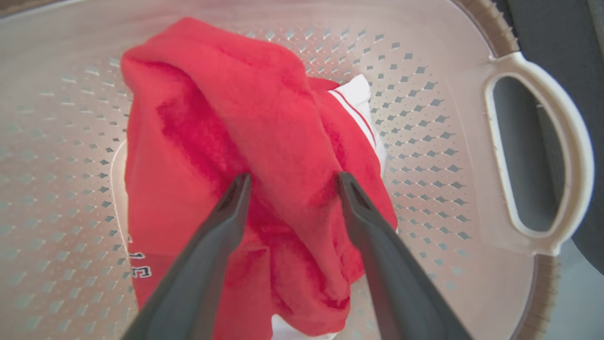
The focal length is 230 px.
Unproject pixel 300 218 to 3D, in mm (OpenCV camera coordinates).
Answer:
(-1, 27, 110)

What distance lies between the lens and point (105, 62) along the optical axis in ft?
0.370

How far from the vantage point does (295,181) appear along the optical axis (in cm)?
10.2

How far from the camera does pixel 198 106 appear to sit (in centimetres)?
9.7

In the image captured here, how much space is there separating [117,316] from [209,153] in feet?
0.526

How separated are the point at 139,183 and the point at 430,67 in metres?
0.181

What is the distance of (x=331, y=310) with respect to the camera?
0.444 ft

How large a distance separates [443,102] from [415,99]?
2.1 centimetres

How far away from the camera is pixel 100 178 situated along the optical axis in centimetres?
17.6

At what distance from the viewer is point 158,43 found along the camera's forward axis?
3.53 inches

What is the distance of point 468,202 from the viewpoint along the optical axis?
0.517 feet

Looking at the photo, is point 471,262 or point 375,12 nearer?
point 375,12

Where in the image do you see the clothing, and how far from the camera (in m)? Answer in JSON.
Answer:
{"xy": [226, 117], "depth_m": 0.089}

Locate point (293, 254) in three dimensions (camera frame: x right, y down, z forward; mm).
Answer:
(-5, 48, 121)

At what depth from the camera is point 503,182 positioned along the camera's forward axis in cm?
13.5

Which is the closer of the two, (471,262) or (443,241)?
(471,262)

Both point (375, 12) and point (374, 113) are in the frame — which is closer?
point (375, 12)

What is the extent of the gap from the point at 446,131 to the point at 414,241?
99 millimetres
